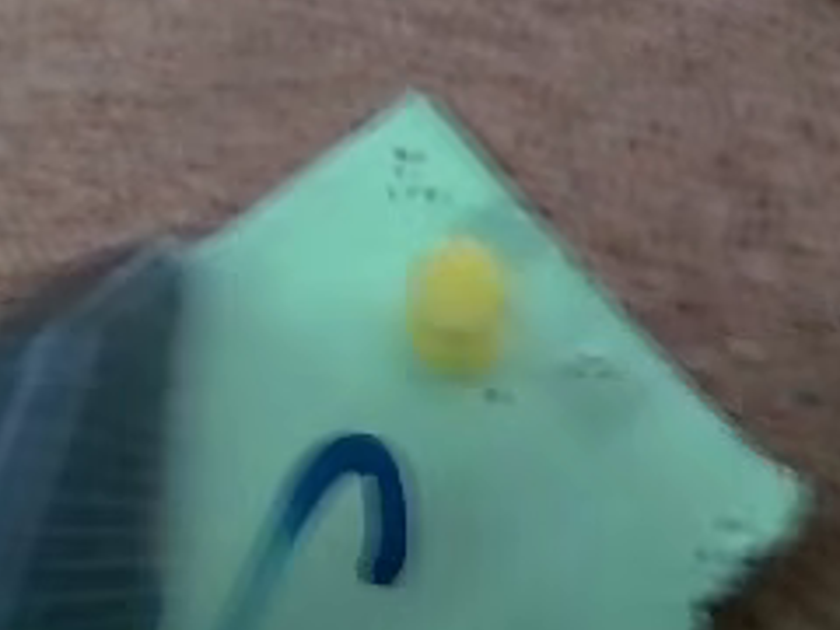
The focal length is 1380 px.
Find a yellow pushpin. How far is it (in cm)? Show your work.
Position in the image: (456, 316)
Endpoints: (458, 239), (458, 376)
Size in pixels = 376 − 239 = 137 px
Actual size ≈ 1.2 cm
Depth = focal length × actual size ÷ size in pixels = 1380 × 1.2 ÷ 137 = 12.1 cm
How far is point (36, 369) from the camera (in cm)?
7.6
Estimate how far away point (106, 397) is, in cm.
8.0
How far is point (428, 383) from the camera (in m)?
0.11
